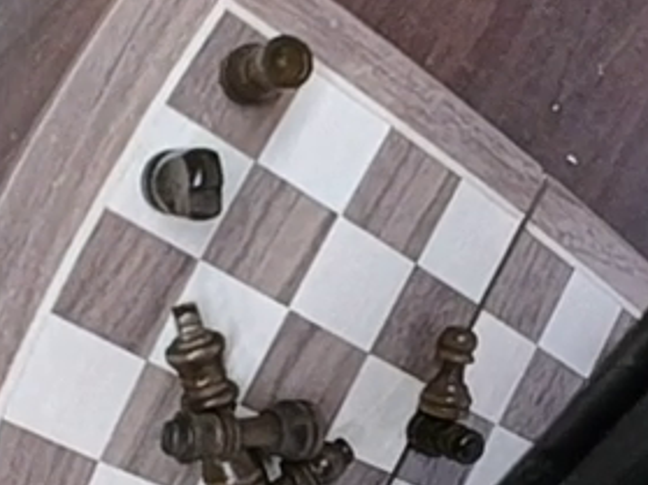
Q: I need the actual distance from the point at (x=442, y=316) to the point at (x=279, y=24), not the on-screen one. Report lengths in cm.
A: 10.2
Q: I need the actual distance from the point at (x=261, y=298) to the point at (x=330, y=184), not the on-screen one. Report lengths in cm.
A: 3.8
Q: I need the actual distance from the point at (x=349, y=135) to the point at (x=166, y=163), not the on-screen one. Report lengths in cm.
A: 6.2
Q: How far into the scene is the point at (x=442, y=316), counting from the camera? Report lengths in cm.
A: 24.5
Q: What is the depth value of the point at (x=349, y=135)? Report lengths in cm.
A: 22.7
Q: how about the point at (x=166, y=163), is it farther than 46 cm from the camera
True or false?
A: False.
